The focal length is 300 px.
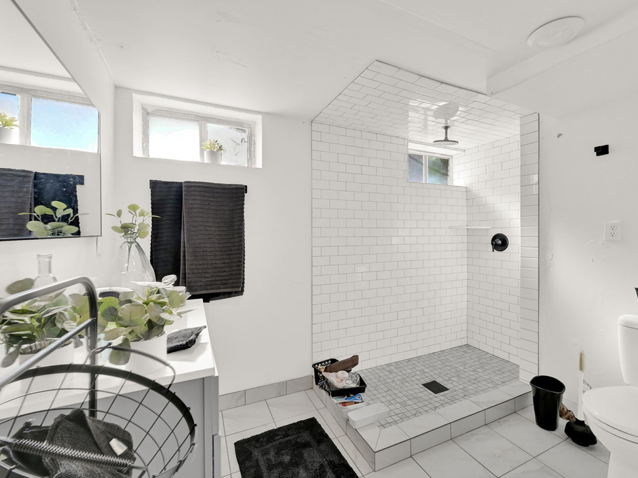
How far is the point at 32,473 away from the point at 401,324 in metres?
2.93

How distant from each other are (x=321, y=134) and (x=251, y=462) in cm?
246

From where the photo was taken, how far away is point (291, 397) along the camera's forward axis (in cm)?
250

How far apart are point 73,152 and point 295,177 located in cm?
156

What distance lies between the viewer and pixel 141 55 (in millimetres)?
1666

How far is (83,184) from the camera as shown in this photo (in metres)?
1.32

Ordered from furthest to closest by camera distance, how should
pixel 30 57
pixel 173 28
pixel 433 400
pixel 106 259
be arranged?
pixel 433 400 → pixel 106 259 → pixel 173 28 → pixel 30 57

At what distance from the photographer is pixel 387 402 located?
2300 millimetres

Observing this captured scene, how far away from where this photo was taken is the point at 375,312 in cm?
292

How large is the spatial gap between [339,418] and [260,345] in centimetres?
81

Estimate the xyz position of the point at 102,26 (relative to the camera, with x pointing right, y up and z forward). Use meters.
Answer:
(-1.03, 1.01, 1.45)

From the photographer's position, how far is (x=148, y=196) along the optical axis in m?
2.13

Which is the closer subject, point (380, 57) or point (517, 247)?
point (380, 57)

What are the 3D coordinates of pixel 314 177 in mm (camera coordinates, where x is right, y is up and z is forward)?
(-34, 542, 2636)

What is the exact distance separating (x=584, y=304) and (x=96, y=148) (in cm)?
319

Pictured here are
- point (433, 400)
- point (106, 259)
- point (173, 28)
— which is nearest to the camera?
point (173, 28)

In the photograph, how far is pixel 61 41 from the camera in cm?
120

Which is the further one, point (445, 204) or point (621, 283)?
point (445, 204)

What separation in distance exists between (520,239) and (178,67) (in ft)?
9.52

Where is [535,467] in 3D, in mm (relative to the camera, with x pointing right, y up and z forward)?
(1245, -1315, 1696)

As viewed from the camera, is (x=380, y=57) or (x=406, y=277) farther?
(x=406, y=277)

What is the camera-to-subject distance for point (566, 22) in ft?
4.30

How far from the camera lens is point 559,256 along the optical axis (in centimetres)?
223
